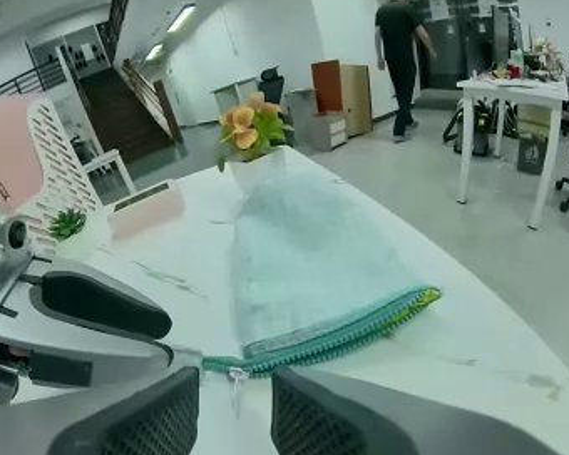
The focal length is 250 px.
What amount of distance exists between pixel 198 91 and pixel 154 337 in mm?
5539

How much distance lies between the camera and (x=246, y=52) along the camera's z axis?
3.471 metres

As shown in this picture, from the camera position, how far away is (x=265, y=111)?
337mm

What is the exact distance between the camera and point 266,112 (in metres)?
0.339

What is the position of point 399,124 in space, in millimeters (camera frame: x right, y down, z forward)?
(1344, -1180, 2789)

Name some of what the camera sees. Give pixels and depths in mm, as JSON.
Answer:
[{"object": "small metal slider", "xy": [238, 372], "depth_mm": 149}, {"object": "darker teal zipper", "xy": [350, 328], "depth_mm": 150}]

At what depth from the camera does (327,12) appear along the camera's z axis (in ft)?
8.632

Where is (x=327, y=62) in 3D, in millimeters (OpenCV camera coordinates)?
(555, -1931, 2740)

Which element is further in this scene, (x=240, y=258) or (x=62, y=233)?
(x=62, y=233)

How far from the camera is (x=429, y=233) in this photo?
139.1 centimetres

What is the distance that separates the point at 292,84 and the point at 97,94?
3691mm

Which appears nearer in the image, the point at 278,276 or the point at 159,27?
the point at 278,276

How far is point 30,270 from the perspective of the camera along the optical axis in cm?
11.0

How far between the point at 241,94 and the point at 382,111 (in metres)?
2.108

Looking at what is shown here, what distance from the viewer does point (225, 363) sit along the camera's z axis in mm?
155

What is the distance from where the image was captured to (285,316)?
0.167 m

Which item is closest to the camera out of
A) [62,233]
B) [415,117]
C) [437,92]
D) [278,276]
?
[278,276]

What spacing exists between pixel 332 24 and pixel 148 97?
3694mm
